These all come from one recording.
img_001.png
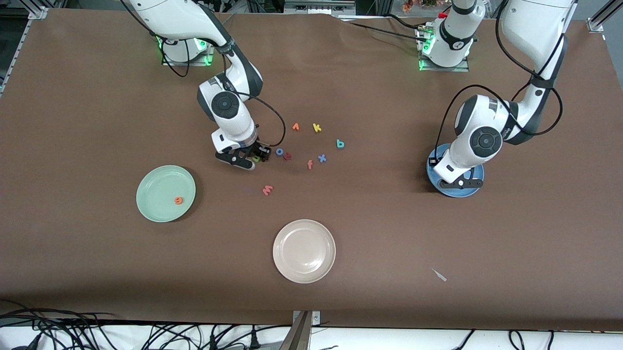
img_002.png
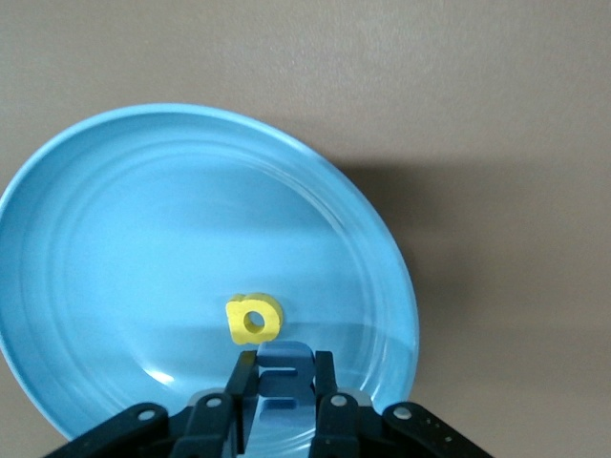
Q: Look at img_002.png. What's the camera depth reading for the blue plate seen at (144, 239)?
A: roughly 0.17 metres
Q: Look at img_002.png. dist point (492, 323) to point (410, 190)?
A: roughly 0.08 metres
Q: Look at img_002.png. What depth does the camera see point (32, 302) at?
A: roughly 0.18 metres
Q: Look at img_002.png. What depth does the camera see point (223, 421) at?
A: roughly 0.11 metres
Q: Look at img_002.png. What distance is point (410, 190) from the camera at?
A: roughly 0.16 metres
